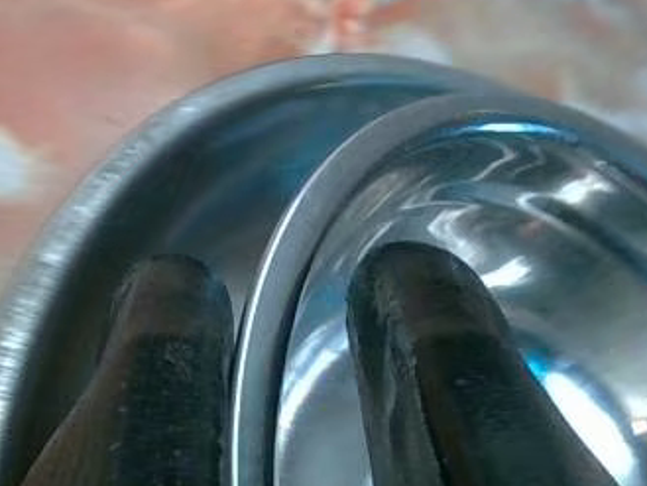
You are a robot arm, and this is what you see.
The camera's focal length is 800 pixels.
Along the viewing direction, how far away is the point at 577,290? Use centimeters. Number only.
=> 17.4
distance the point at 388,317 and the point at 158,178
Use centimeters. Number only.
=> 8.2
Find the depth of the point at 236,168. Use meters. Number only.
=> 0.161
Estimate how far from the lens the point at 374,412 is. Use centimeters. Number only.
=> 8.8
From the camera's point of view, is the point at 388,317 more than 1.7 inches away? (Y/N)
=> Y
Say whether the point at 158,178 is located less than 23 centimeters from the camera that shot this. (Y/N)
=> Y
